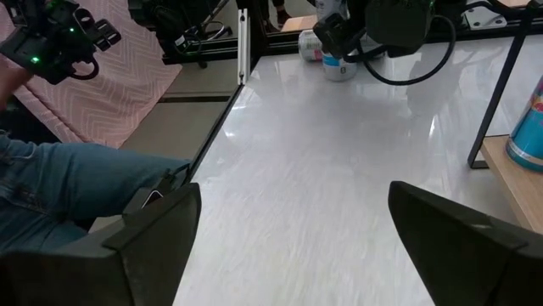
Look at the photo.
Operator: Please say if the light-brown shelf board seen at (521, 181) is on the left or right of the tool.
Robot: My answer: right.
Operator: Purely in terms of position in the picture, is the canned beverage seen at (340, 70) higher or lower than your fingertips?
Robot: The canned beverage seen at (340, 70) is higher in the picture.
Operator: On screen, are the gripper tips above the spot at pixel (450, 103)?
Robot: No.
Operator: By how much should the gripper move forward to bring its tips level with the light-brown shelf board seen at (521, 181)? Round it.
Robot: Around 13 cm to go.
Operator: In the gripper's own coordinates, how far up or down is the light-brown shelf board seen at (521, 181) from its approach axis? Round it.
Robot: Go 6 cm down.
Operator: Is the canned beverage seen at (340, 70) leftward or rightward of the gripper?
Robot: I'm going with right.
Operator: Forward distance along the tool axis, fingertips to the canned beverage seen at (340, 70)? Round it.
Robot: About 40 cm, forward only.
